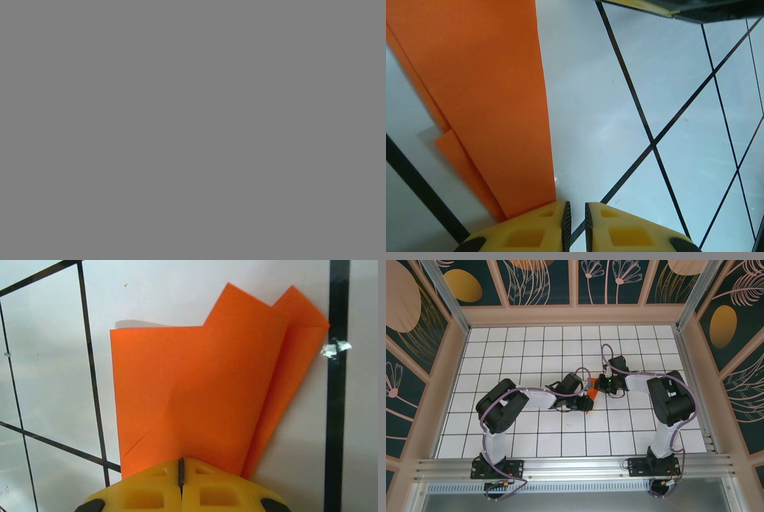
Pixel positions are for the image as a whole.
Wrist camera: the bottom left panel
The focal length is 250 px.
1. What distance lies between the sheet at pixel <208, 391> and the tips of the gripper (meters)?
0.034 meters
